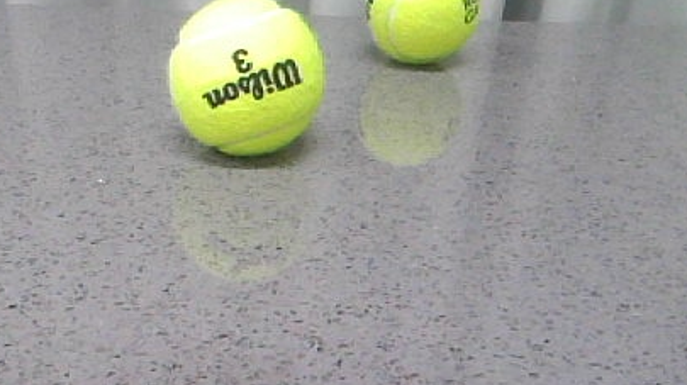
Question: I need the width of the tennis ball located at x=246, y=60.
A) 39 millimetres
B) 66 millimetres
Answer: B)

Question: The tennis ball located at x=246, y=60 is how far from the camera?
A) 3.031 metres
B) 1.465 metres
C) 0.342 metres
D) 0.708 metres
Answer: C)

